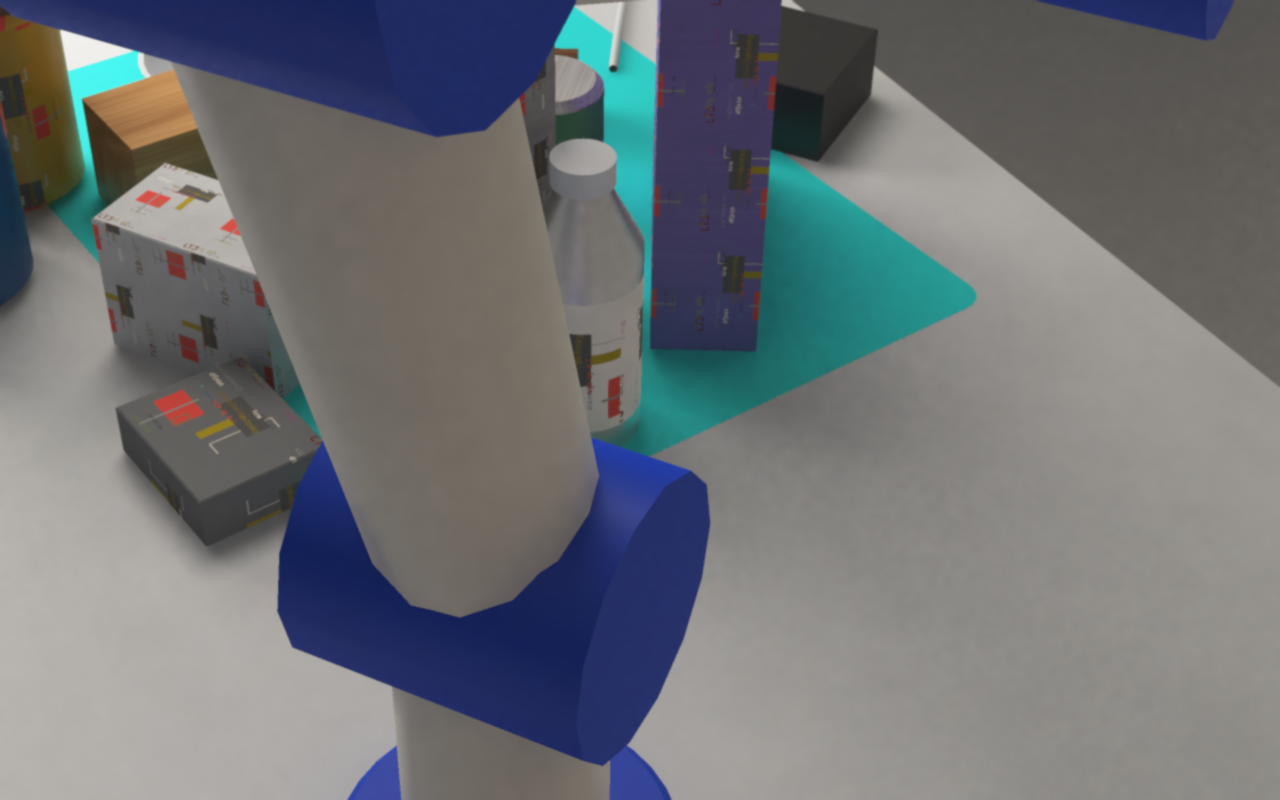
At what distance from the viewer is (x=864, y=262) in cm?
109.8

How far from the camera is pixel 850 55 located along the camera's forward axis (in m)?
1.180

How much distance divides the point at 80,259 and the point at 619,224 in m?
0.344

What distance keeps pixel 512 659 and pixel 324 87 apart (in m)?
0.251

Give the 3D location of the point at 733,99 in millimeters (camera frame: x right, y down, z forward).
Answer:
(44, -140, 939)

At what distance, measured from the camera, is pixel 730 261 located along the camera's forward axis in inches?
39.27

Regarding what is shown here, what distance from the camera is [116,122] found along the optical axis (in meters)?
1.074

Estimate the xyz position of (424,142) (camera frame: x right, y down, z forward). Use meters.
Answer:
(-0.048, -0.058, 0.452)

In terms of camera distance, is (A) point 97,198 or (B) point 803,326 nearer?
(B) point 803,326

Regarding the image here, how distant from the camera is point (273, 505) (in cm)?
92.6

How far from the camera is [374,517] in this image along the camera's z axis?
57.9 cm

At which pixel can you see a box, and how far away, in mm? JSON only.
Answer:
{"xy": [219, 448], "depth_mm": 925}

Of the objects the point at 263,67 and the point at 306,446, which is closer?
the point at 263,67

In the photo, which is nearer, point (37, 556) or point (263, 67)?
point (263, 67)

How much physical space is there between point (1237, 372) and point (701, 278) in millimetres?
281

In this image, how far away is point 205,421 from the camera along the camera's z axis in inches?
36.97

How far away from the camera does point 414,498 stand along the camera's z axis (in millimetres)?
559

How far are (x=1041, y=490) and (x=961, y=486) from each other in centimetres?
3.8
